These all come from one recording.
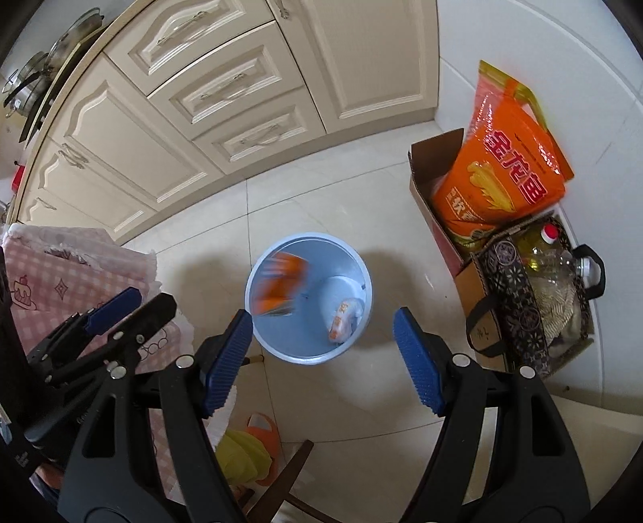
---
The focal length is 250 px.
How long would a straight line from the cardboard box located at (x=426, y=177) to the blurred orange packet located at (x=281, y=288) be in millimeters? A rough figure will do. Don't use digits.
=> Five hundred two millimetres
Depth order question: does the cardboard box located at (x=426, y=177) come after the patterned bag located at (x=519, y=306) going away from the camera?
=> Yes
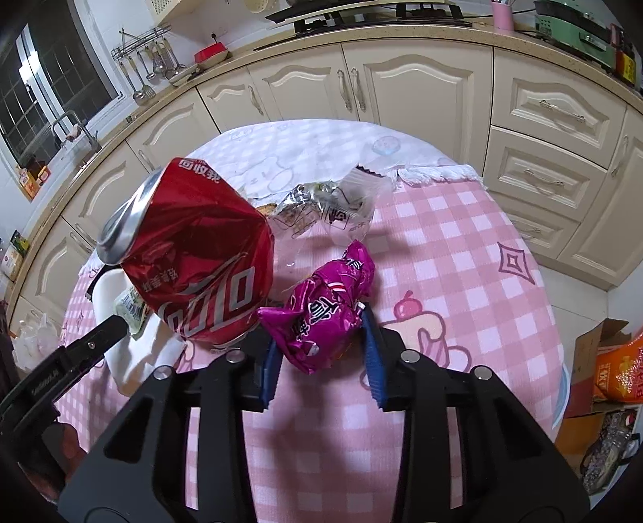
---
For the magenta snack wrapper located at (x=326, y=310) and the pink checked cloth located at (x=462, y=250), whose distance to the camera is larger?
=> The pink checked cloth
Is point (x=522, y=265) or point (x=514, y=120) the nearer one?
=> Point (x=522, y=265)
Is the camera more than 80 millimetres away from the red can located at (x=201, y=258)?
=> Yes
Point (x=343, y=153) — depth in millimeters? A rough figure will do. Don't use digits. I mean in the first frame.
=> Eight hundred fifty-five millimetres
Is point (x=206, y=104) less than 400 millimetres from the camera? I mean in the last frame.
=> No
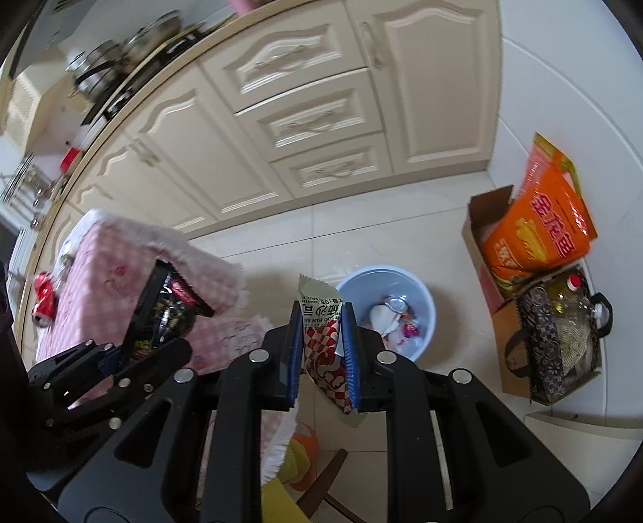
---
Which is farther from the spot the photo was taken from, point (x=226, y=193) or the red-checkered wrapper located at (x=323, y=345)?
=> Point (x=226, y=193)
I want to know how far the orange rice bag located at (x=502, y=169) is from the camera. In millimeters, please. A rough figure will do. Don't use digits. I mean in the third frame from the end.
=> Three hundred eighty-three millimetres
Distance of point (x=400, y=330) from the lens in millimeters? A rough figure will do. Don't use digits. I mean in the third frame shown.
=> Six hundred sixty-six millimetres
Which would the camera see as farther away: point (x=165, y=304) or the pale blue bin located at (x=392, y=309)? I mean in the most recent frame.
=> The pale blue bin located at (x=392, y=309)
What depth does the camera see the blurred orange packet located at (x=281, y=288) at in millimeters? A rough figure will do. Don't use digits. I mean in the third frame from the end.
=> Five hundred sixty-five millimetres
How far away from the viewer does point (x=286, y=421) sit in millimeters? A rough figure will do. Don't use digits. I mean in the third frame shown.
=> Three hundred sixty-two millimetres
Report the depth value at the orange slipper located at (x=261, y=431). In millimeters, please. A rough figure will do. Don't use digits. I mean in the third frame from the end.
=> Five hundred forty-three millimetres
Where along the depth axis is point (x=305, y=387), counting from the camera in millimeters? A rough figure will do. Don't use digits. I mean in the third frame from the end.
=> Six hundred thirty-two millimetres
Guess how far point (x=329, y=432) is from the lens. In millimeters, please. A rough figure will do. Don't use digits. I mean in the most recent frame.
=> Six hundred thirty-three millimetres
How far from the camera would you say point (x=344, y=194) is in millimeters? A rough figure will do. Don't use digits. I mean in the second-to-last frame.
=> One hundred eighteen millimetres
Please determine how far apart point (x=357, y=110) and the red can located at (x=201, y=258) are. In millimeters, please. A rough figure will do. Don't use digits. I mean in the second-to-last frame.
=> Seven hundred forty-nine millimetres
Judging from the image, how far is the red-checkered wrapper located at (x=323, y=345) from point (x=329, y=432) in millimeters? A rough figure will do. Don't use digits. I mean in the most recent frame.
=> Seven hundred fifty-four millimetres
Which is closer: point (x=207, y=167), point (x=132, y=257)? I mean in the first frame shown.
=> Point (x=132, y=257)
